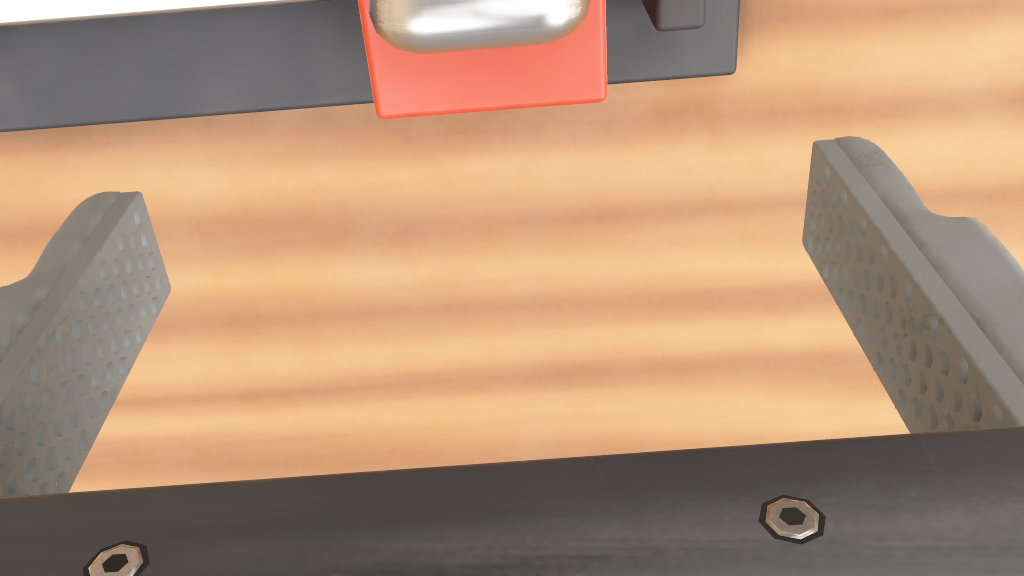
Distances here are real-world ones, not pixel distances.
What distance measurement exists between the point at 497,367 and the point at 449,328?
0.078ft

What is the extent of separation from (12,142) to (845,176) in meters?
0.249

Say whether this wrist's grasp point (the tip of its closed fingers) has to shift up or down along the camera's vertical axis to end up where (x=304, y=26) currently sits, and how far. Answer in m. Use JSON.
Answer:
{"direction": "up", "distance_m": 0.060}

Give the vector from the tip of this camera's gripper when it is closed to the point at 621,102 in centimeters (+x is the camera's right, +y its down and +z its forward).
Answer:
(3.8, -4.4, 12.4)

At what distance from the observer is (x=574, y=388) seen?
345 mm

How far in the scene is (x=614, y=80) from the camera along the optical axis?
0.275 metres

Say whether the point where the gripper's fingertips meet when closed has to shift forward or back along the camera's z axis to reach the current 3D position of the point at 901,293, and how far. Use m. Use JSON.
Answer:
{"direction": "back", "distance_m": 0.041}

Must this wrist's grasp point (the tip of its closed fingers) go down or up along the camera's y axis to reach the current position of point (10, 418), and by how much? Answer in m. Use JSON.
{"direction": "down", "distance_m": 0.027}

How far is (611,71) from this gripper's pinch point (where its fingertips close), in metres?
0.126

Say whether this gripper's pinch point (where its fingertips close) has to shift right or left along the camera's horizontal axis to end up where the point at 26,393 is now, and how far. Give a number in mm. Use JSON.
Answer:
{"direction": "left", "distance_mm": 54}

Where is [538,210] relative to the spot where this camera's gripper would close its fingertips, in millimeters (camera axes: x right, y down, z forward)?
(14, -13, 143)

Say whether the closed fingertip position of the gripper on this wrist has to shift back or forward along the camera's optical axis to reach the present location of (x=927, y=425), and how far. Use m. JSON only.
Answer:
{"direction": "back", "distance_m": 0.046}

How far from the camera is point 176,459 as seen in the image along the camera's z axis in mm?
358

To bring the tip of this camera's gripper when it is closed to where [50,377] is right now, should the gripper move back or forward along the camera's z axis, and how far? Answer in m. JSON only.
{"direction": "back", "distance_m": 0.039}

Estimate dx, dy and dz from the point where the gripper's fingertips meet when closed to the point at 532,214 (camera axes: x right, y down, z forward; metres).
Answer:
(0.012, -0.011, 0.143)

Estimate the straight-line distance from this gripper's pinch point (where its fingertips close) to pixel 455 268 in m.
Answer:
0.154

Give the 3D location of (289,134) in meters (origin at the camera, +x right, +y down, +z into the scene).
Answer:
(-0.067, -0.047, 0.290)

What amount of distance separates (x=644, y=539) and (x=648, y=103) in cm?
23.2

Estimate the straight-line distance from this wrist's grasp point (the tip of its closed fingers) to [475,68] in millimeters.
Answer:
68

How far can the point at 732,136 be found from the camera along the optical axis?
29.4 cm
